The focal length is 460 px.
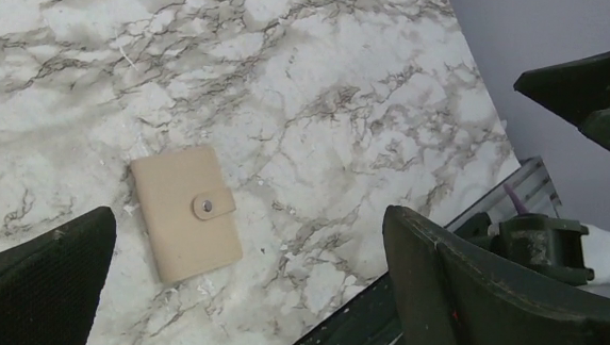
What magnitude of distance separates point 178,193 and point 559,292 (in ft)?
1.09

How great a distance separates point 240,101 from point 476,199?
396 millimetres

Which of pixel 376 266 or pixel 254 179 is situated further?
pixel 376 266

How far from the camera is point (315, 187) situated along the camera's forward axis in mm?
497

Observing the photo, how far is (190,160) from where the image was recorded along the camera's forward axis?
39.3 cm

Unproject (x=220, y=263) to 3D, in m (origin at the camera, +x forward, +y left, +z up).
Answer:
(0.388, 0.072, -0.077)

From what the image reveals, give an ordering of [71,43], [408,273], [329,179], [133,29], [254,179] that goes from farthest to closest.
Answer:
[329,179] → [254,179] → [133,29] → [71,43] → [408,273]

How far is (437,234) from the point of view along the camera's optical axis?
0.378 ft

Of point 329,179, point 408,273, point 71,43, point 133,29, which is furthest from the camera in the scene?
point 329,179

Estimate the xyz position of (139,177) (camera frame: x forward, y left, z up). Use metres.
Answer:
(0.368, 0.135, -0.004)

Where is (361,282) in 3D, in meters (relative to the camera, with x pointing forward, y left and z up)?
(0.508, -0.060, -0.119)

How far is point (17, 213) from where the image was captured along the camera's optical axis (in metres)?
0.32

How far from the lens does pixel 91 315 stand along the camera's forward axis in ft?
0.41

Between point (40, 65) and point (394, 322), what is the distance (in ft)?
1.42

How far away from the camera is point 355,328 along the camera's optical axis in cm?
48.9

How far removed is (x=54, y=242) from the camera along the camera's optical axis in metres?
0.10

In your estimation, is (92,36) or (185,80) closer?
(92,36)

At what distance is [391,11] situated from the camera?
0.66m

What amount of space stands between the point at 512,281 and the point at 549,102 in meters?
0.27

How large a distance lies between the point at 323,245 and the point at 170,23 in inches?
10.59

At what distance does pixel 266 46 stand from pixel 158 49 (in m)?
0.13

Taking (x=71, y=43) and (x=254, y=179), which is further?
(x=254, y=179)

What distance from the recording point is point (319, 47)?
0.55 m
